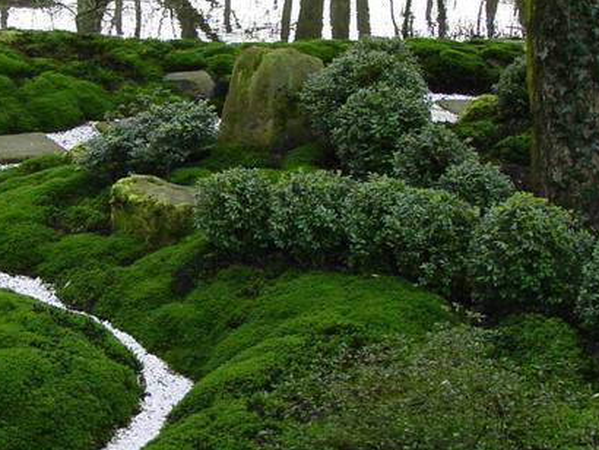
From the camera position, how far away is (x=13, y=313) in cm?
395

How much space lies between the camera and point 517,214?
3875 mm

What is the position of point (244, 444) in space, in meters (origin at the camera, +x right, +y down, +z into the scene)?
(-0.15, 0.59, 3.19)

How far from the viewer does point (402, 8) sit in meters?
11.6

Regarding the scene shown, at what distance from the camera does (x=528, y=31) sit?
447 cm

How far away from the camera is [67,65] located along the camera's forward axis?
759 cm

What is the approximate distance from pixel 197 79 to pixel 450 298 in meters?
3.41

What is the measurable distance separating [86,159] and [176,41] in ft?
9.46

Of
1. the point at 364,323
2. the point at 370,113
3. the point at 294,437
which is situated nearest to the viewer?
the point at 294,437

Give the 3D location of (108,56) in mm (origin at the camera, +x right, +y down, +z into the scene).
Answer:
(-1243, -1103, 7777)

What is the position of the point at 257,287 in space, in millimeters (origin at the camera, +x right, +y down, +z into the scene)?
(-149, 221, 4263)

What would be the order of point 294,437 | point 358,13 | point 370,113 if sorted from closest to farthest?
point 294,437
point 370,113
point 358,13

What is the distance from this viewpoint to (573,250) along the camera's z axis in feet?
12.8

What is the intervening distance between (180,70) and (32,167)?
6.14 feet

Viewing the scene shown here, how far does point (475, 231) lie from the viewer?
4.02 m

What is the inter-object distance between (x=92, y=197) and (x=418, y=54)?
3.02 m

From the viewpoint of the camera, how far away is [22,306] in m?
4.03

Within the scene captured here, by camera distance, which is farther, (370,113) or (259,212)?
(370,113)

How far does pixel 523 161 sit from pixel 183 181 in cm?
150

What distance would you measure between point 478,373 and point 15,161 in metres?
3.64

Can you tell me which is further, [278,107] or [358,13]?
[358,13]

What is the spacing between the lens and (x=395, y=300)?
13.0ft

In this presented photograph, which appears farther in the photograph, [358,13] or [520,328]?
[358,13]
